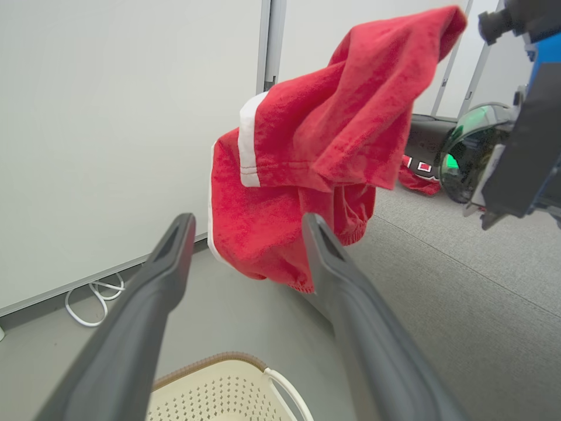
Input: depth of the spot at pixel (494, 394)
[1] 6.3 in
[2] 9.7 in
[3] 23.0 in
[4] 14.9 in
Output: 4
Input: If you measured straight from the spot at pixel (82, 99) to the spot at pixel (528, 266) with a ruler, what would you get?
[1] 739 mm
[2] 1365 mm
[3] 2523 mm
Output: 1
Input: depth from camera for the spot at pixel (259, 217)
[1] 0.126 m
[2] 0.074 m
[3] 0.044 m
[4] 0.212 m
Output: 4
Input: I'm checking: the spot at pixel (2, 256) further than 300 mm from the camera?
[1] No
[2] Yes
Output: 2
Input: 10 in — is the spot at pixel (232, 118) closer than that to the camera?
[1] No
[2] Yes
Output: 1
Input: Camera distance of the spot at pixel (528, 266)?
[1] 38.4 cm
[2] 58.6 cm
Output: 1
